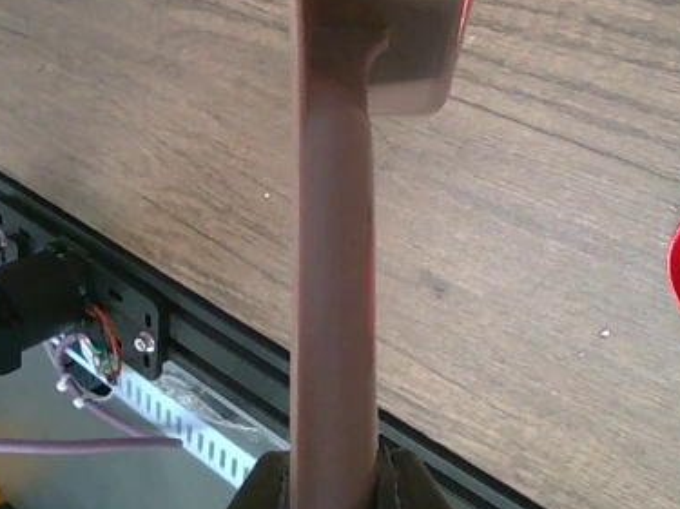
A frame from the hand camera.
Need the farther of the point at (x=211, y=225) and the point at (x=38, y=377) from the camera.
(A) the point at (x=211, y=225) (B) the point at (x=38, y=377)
(B)
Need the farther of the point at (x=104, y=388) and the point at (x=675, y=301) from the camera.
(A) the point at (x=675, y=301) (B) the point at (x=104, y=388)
(B)
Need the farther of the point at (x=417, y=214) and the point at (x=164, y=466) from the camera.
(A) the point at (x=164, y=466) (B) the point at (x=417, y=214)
(A)
